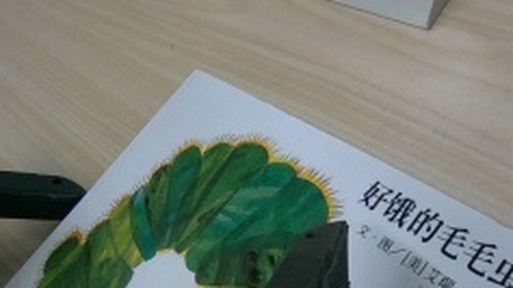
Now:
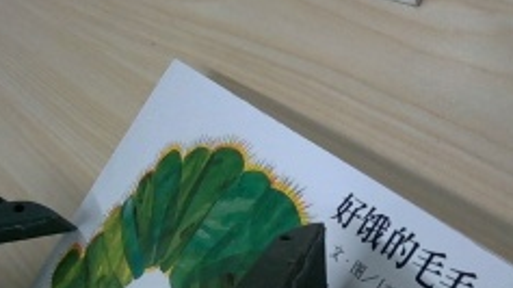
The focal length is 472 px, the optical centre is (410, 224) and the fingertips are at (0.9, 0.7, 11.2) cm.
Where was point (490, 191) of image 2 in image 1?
[490, 180]
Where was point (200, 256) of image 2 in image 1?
[220, 238]
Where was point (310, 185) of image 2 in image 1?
[337, 174]
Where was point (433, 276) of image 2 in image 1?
[457, 247]
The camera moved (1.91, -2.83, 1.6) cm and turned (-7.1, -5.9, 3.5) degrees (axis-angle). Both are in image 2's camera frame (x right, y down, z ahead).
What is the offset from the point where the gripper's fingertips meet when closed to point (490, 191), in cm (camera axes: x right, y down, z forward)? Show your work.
Match in image 1: (490, 180)
Lens distortion: small
With the camera's turn undone = (490, 180) rotated by (7.1, 5.9, -3.5) degrees = (538, 112)
Parallax in y = 112 − 191 = -79 px
Pixels from centre = 112 − 224 = -112 px
Depth = (focal length × move down − pixels from centre × move ahead) ÷ parallax = (472 × (-2.83) − (-112) × 1.6) ÷ (-79) = (-1335.76 − (-179.2)) ÷ (-79) = -1156.56 ÷ (-79) = 14.6 cm
Right of the camera = (x − centre x) × depth ÷ focal length = (490 − 410) × 14.6 ÷ 472 = 2.5 cm
Down from the camera = (y − centre y) × depth ÷ focal length = (191 − 224) × 14.6 ÷ 472 = -1.0 cm
Offset = (right, down, depth) − fingertips = (2.5, -1.0, 14.6) − (0.9, 0.7, 11.2) = (1.6, -1.7, 3.4) cm
Between the fingers? no
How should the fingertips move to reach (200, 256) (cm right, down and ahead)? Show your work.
Match in image 1: (220, 238)
Lens distortion: small
With the camera's turn undone = (220, 238) rotated by (7.1, 5.9, -3.5) degrees = (273, 190)
Parallax in x = 273 − 200 = 73 px
Pixels from centre = 273 − 410 = -137 px
Depth = (focal length × move right − pixels from centre × move ahead) ÷ parallax = (472 × 1.91 − (-137) × 1.6) ÷ 73 = (901.52 − (-219.2)) ÷ 73 = 1120.72 ÷ 73 = 15.4 cm
Right of the camera = (x − centre x) × depth ÷ focal length = (200 − 410) × 15.4 ÷ 472 = -6.9 cm
Down from the camera = (y − centre y) × depth ÷ focal length = (256 − 224) × 15.4 ÷ 472 = 1.0 cm
Offset = (right, down, depth) − fingertips = (-6.9, 1.0, 15.4) − (0.9, 0.7, 11.2) = (-7.8, 0.3, 4.2) cm
Between the fingers? no
